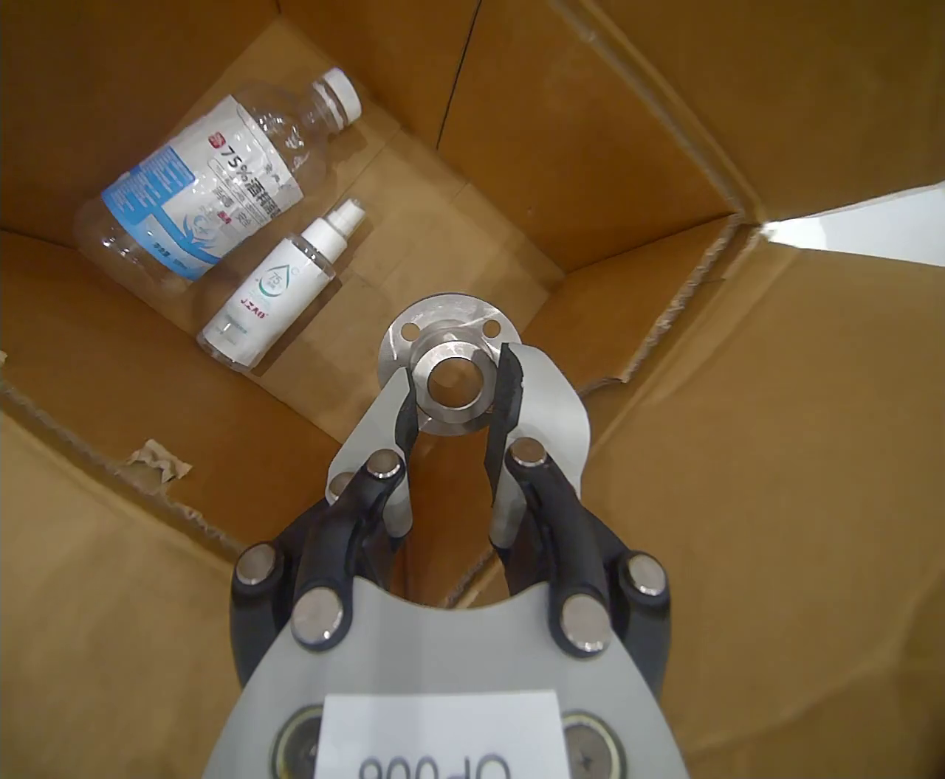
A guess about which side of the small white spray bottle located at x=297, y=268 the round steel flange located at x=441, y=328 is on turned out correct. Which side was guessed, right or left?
right
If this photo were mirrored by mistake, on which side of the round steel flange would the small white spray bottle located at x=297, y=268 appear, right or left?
right
